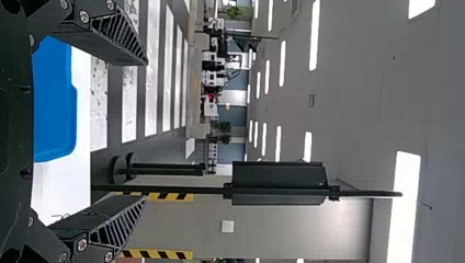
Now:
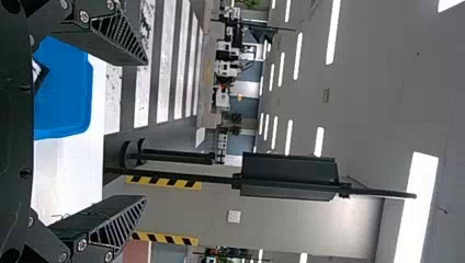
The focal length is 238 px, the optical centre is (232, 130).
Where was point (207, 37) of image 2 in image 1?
[193, 49]
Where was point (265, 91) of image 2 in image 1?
[253, 99]
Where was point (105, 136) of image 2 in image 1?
[92, 153]
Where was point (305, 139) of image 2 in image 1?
[294, 145]
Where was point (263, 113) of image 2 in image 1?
[252, 120]
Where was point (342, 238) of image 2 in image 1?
[336, 241]
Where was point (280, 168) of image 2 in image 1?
[270, 175]
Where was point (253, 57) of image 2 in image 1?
[239, 66]
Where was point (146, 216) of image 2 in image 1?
[139, 232]
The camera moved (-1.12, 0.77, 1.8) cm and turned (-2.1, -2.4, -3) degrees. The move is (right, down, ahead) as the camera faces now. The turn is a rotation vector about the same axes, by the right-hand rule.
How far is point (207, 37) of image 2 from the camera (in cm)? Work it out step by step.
Match in image 1: (193, 49)
Lens distortion: small
Without the rotation = (193, 49) rotated by (2.1, 2.4, 3) degrees = (207, 38)
Parallax in y = 38 - 37 = 1 px, too small to triangulate
Estimated depth ≈ 684.0 cm
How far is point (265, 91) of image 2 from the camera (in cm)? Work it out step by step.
Match in image 1: (253, 99)
Lens distortion: small
Without the rotation = (253, 99) rotated by (2.1, 2.4, 3) degrees = (265, 91)
Parallax in x = 265 - 265 = 0 px, too small to triangulate
Estimated depth ≈ 1017.7 cm
